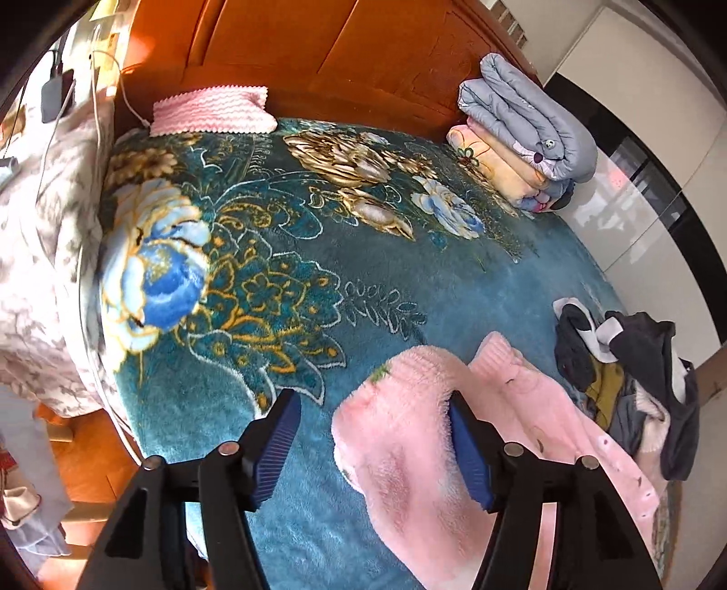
Which lies at the greater depth: the spot at pixel (322, 319) or the spot at pixel (183, 390)?
Answer: the spot at pixel (322, 319)
depth from camera for the spot at pixel (296, 248)
In mm, please.
Answer: 276 millimetres
What distance is the spot at pixel (132, 249) from the camera at? In mm, please.
Answer: 181 millimetres
Which object lies further away from the lens, the spot at pixel (262, 464) or the spot at pixel (235, 377)?
Answer: the spot at pixel (235, 377)
